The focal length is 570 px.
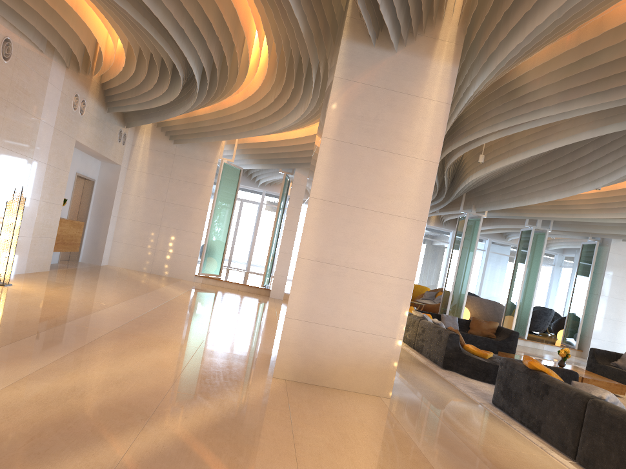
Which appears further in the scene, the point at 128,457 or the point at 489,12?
the point at 489,12

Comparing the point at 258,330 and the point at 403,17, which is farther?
the point at 258,330

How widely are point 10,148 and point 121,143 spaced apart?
5.78m

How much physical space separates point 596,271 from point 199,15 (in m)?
14.1

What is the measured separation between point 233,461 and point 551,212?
42.4 ft

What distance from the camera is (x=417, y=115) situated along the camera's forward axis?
5957 mm

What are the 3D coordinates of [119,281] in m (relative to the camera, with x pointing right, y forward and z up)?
(-3.98, 11.86, -0.98)

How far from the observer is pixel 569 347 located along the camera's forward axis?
54.4 feet

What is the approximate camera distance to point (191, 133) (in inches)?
569

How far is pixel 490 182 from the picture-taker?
14395mm

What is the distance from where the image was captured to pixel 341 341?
5834 millimetres

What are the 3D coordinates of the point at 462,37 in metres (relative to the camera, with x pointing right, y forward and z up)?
(1.55, 6.01, 2.05)

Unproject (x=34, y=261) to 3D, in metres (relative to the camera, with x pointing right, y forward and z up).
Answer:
(-5.02, 10.43, -0.49)

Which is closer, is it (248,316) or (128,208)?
(248,316)

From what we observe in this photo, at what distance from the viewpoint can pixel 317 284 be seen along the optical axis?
5.83 metres

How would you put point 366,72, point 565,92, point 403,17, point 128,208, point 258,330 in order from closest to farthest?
point 403,17 → point 366,72 → point 565,92 → point 258,330 → point 128,208

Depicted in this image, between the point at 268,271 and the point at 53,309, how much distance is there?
9148 mm

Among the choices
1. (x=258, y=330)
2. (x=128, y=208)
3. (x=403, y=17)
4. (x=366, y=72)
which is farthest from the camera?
(x=128, y=208)

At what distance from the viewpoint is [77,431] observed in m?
3.35

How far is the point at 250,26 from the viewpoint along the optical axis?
7771 millimetres

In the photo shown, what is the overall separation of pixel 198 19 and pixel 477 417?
17.9 feet

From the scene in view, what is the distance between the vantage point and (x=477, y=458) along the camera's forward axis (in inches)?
172

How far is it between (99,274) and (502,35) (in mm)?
9920
